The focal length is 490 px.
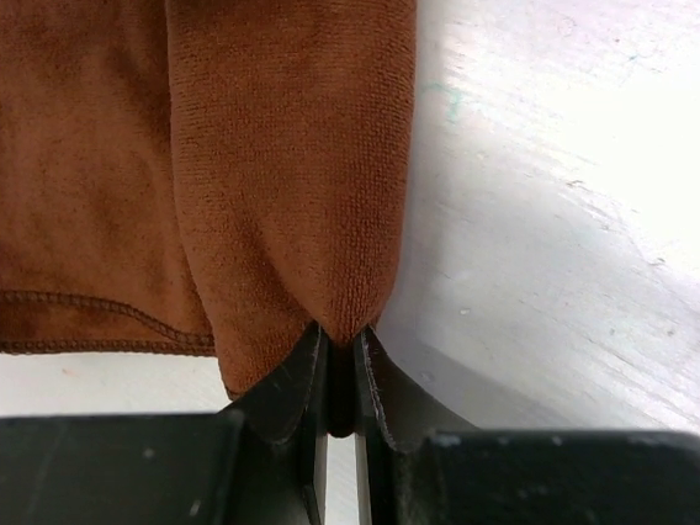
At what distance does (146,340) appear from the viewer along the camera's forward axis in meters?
0.184

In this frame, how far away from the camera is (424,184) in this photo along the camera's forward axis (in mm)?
150

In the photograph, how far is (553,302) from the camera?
13.9 cm

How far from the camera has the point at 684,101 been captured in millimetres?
123

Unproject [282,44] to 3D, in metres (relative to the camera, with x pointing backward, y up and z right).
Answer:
(-0.141, 0.063, -0.019)

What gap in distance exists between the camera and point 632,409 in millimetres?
134

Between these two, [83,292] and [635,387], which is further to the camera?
[83,292]

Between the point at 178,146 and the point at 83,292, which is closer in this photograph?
the point at 178,146

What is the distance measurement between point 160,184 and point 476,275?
113 millimetres

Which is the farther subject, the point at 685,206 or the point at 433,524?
the point at 685,206

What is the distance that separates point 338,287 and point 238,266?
3.4cm

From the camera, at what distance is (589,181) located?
0.133 meters

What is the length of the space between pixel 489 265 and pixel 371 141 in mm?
51

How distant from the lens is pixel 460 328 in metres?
0.150

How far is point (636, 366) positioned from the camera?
0.434 ft

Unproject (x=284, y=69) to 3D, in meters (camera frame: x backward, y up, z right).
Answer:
(-0.141, 0.056, -0.019)

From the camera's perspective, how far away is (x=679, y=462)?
3.2 centimetres

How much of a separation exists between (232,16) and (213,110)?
0.091 ft

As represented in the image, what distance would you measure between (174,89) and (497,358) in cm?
12.9

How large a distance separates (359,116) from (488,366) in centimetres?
8.3

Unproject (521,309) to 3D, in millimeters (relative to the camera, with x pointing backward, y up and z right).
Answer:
(-143, -14, 51)

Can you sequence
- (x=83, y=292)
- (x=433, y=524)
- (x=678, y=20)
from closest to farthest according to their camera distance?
(x=433, y=524) → (x=678, y=20) → (x=83, y=292)

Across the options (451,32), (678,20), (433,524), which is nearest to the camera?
(433,524)
